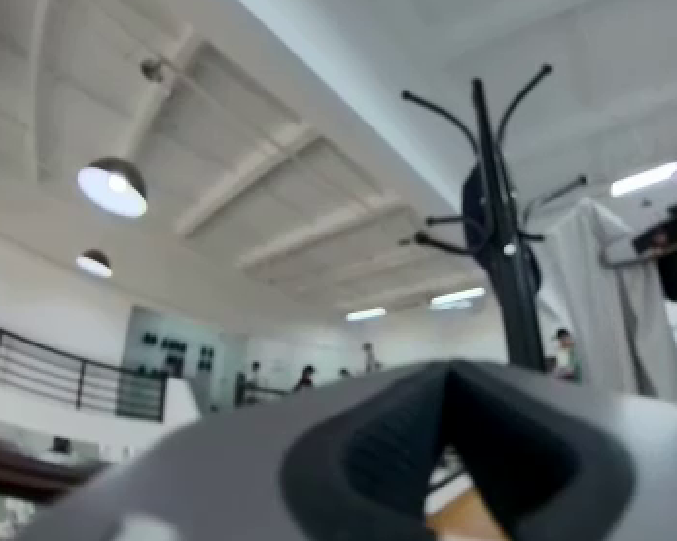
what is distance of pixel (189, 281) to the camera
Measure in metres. 5.68
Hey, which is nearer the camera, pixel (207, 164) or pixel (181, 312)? pixel (207, 164)
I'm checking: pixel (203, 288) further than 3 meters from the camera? Yes.
